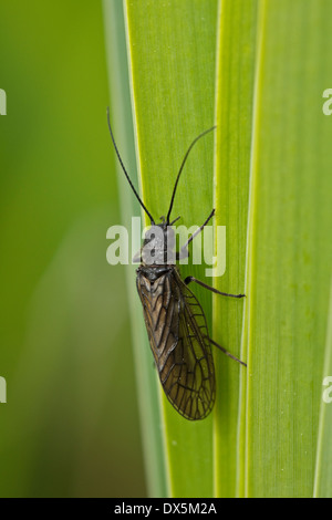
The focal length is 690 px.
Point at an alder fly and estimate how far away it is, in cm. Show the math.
Pixel: (176, 313)
Endpoints: (107, 110), (196, 419)
Span in pixels = √((196 − 107)² + (419 − 110)²) = 322 px
Actual span ≈ 2.5 cm
Depth = focal length × actual span / span in pixels = 690 × 2.5 / 322 = 5.4 cm
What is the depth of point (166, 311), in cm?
5.3
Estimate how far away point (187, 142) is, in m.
0.044
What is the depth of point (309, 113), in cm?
3.7
